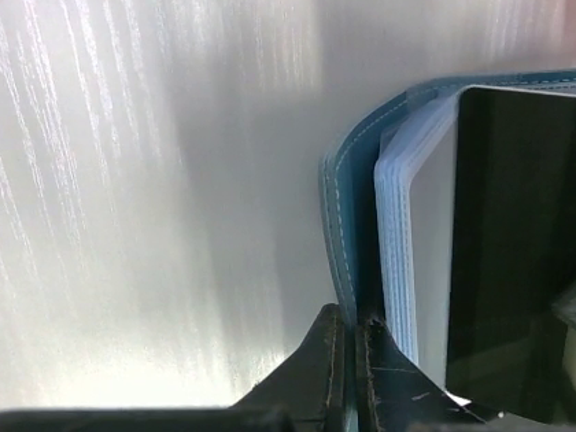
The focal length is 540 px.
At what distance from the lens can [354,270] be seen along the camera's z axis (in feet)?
0.384

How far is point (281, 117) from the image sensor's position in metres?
0.147

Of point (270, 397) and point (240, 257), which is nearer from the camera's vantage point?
point (270, 397)

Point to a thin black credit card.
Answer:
[562,235]

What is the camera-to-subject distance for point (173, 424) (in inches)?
1.34

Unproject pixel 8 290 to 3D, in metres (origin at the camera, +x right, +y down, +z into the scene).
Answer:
(-0.067, 0.018, 0.136)

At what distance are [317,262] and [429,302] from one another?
4.4cm

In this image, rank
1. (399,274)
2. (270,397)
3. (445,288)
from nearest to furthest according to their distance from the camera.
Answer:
1. (270,397)
2. (399,274)
3. (445,288)

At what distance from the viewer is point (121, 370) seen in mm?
155

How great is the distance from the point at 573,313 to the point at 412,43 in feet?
0.303

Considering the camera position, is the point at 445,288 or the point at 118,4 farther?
the point at 445,288

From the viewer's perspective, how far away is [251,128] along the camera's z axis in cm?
14.5

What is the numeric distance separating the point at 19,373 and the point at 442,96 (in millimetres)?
137

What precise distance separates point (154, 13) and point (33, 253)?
6.3cm

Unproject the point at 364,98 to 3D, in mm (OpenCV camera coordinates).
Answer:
(22, -34, 155)

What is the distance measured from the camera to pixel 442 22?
6.13 inches

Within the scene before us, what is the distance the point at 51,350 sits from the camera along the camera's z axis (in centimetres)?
14.5

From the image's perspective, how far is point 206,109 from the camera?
139 millimetres
